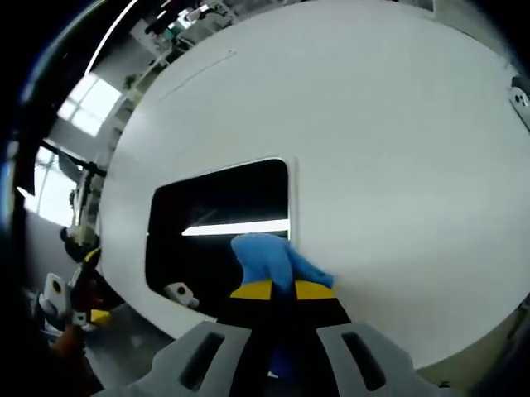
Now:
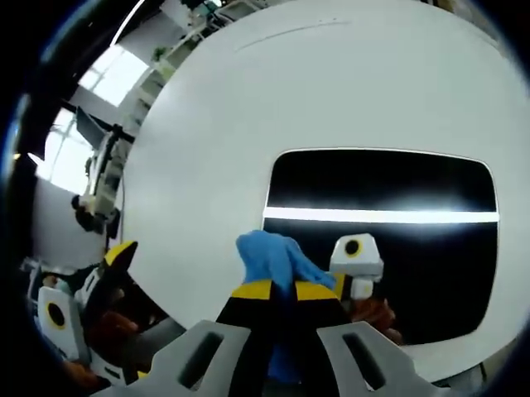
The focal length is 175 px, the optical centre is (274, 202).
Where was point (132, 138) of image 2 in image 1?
[105, 173]
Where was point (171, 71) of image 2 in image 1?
[139, 99]
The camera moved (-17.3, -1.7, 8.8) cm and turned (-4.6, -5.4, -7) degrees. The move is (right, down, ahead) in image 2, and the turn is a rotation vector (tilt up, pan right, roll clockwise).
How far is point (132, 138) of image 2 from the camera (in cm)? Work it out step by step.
Same point in image 1: (105, 173)
Lens distortion: too large to triangulate
Depth ≈ 63.4 cm
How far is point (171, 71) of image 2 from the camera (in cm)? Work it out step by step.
Same point in image 1: (139, 99)
Lens distortion: too large to triangulate
Depth ≈ 225.6 cm
